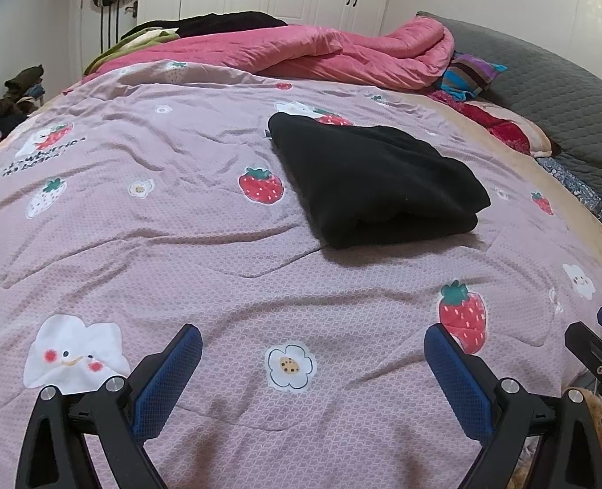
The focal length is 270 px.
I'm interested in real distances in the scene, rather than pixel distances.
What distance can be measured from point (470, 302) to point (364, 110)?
21.80 inches

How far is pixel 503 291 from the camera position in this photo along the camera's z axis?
224mm

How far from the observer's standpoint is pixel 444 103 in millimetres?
1090

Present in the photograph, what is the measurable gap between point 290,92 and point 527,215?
0.61 m

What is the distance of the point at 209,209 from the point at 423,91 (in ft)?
4.45

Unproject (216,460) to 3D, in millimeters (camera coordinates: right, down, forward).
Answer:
(-46, 113, 106)

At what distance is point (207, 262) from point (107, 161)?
0.24 m

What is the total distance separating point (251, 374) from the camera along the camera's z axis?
15.0 centimetres

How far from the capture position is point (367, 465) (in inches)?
4.55

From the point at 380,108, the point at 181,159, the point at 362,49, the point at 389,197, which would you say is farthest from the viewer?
the point at 362,49

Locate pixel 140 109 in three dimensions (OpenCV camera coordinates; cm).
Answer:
(-32.0, -26.9, 42.8)

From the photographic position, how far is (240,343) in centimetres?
16.4

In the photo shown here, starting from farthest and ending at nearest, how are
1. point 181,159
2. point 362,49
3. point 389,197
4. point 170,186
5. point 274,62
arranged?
point 362,49, point 274,62, point 181,159, point 170,186, point 389,197

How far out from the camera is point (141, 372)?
0.237ft

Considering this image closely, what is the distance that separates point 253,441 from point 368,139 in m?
0.32

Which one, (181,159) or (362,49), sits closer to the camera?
(181,159)

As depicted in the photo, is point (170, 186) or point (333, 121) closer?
point (170, 186)

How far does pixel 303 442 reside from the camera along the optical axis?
0.12m

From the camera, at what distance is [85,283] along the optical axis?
0.565ft

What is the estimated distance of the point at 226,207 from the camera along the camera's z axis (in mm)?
275

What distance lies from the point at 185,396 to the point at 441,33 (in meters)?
1.89

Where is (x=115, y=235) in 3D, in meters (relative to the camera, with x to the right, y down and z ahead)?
(-0.177, -0.010, 0.219)

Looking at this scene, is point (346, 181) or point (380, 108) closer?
point (346, 181)
